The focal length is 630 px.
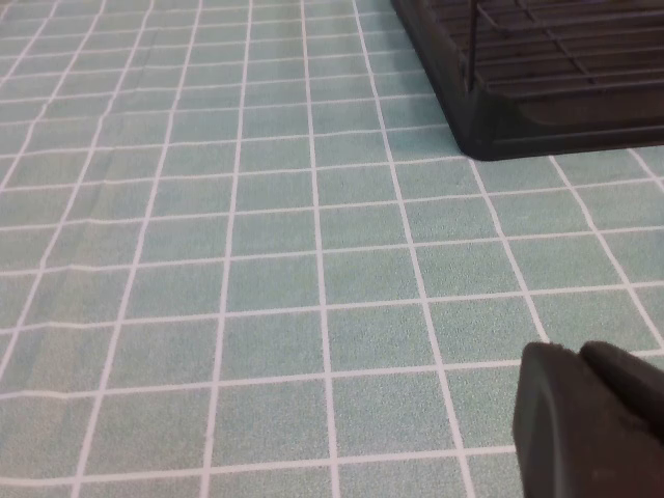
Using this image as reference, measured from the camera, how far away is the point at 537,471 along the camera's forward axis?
2.80 inches

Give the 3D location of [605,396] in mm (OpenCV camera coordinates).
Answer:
(40, 20, 91)

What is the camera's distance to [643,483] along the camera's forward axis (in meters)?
0.07

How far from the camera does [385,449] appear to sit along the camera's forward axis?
249 mm

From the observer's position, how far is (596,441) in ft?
0.26

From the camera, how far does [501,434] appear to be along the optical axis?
0.25m

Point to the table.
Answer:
(259, 259)

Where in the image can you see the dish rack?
[519,115]

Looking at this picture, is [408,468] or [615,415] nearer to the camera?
[615,415]

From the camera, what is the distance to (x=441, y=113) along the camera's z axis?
1.447 ft

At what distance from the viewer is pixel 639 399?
0.297 ft

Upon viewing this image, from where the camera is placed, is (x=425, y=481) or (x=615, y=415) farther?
(x=425, y=481)

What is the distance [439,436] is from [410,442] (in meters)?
0.01

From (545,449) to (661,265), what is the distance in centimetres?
26.8

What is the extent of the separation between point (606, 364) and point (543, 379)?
0.01m

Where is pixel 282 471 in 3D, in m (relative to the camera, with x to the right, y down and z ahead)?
(-0.017, 0.084, 0.246)

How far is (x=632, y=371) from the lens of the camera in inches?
3.87

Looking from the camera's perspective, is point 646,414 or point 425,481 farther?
point 425,481

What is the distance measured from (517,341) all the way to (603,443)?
8.36 inches
